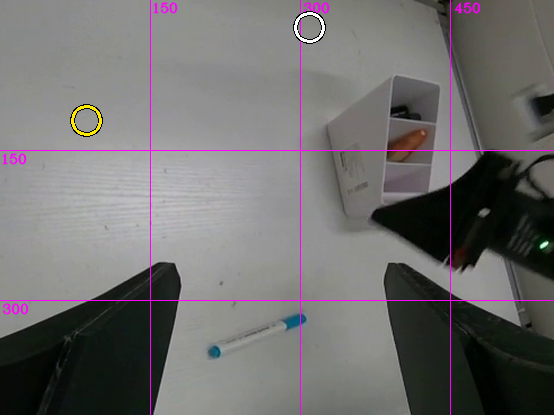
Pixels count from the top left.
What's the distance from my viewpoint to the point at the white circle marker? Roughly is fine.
67 cm

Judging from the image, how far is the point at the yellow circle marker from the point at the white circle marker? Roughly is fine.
37 cm

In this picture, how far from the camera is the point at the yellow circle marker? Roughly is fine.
45 cm

